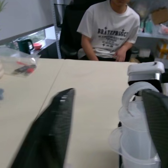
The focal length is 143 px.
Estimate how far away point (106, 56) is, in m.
1.193
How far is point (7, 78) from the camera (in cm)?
54.5
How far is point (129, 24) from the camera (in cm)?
113.4
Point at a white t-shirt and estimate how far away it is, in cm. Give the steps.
Location: (110, 30)
Opposite edges: (90, 42), (131, 9)
Size in pixels = √((131 - 90)² + (42 - 9)²) = 53 px
Real size ≈ 42.0 cm
Depth = focal length × real size / size in pixels = 143 × 42.0 / 53 = 113.3 cm
